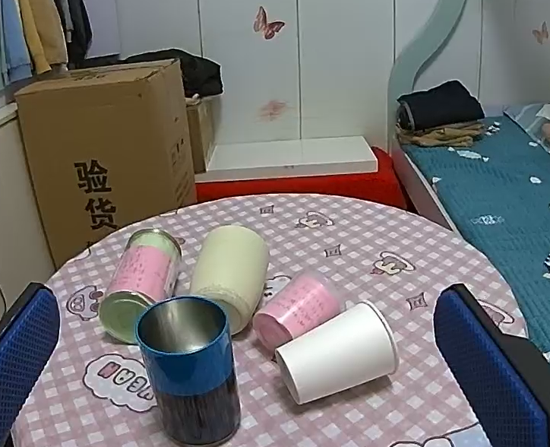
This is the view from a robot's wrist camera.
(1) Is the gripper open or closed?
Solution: The gripper is open.
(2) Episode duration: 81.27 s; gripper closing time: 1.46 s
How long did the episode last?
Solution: The episode lasted 81.27 s.
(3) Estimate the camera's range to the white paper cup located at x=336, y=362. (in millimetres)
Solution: 369 mm
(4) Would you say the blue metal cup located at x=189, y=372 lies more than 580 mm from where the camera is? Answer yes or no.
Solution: No
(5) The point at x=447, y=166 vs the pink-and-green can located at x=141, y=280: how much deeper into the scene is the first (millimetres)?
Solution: 1064 mm
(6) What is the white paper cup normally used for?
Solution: Holding drinks.
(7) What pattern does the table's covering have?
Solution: It has a pink and white checked pattern with cartoon designs.
